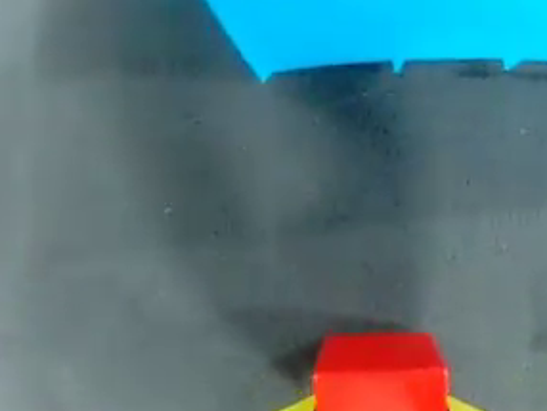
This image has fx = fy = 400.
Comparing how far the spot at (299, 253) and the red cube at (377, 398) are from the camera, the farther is the spot at (299, 253).
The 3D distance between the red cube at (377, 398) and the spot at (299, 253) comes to 0.045 metres.
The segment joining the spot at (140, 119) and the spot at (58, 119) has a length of 0.034 metres.
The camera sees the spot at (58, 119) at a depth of 0.121 metres.
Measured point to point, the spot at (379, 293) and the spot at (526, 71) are 0.082 metres apart.
